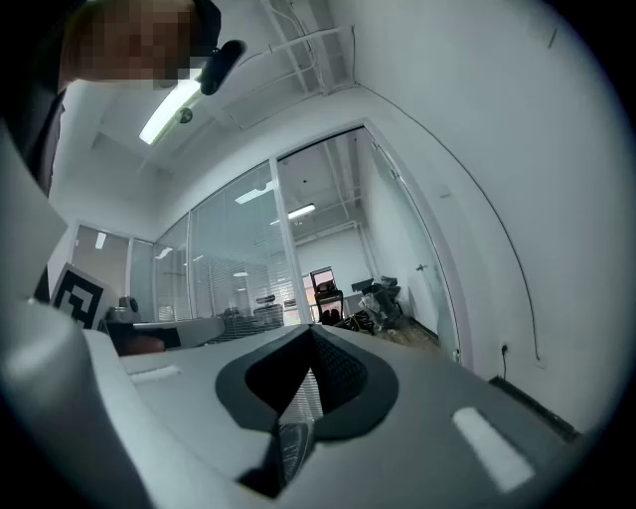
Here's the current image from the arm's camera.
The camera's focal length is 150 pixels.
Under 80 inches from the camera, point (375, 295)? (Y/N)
N
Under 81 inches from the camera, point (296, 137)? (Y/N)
Y
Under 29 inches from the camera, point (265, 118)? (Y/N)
N
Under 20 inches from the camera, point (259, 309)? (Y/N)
N
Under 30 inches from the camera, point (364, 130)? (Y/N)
N
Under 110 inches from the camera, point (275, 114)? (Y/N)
Y
